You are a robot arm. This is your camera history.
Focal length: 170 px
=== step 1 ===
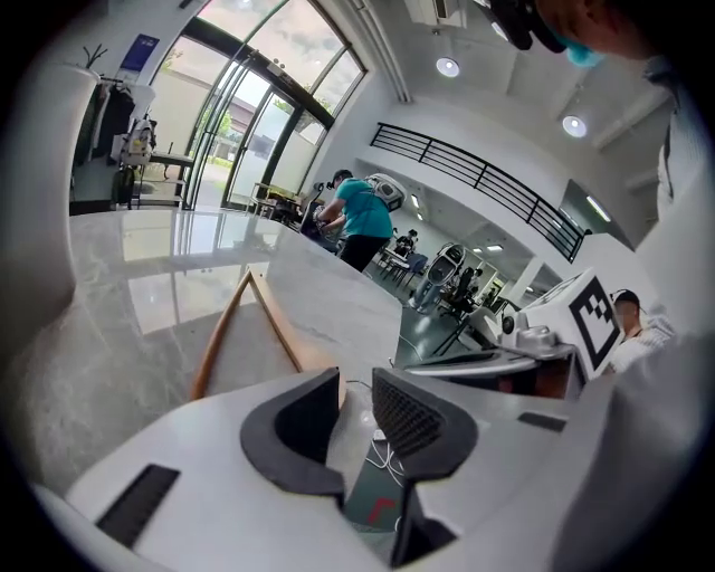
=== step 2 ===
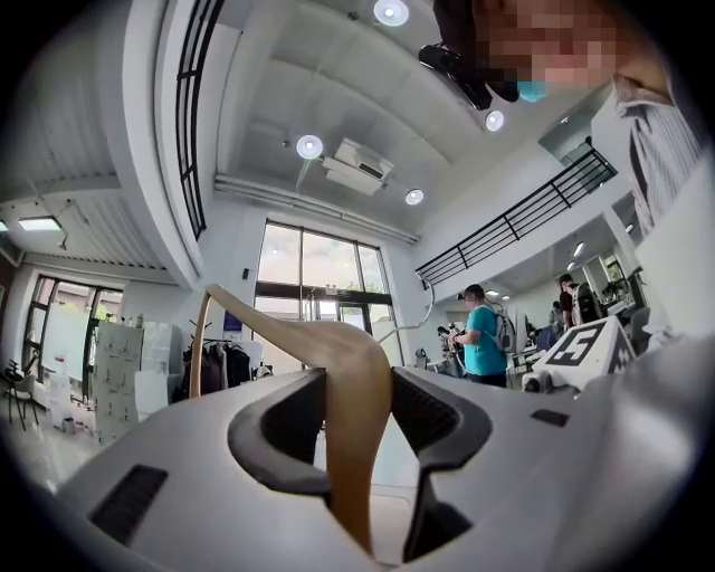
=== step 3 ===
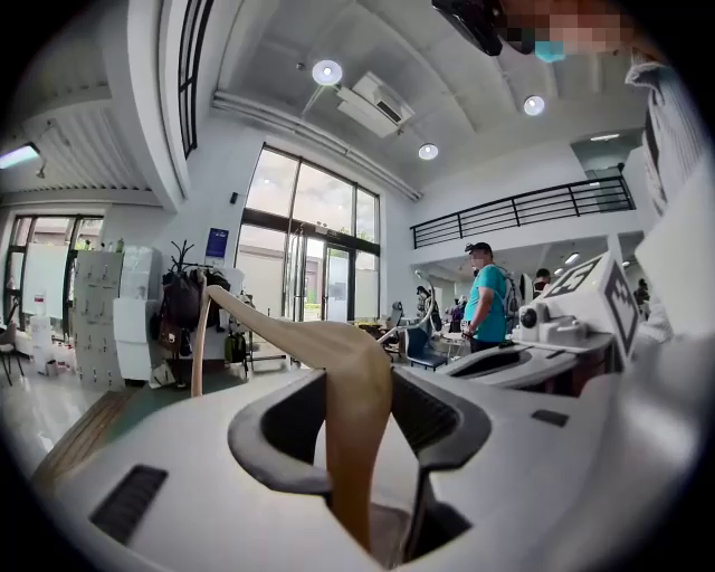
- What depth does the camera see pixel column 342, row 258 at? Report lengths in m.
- The camera is separated from pixel column 342, row 258 by 4.00m.
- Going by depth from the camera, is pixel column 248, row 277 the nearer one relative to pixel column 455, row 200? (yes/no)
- yes
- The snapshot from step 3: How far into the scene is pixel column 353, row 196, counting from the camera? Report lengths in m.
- The distance between the lens and pixel column 353, row 196 is 4.34m.
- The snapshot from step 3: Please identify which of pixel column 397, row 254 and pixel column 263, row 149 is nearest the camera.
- Between pixel column 397, row 254 and pixel column 263, row 149, the one more in the foreground is pixel column 263, row 149.
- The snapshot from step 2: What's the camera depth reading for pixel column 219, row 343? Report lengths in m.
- The scene depth at pixel column 219, row 343 is 1.98m.
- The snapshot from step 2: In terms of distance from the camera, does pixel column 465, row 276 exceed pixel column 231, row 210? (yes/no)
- yes
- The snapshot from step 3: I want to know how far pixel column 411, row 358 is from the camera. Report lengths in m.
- The distance from the camera to pixel column 411, row 358 is 1.89m.
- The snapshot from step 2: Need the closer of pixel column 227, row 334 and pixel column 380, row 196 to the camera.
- Looking at pixel column 227, row 334 and pixel column 380, row 196, the camera sits closer to pixel column 227, row 334.
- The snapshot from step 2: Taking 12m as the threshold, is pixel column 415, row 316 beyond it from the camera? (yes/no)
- no
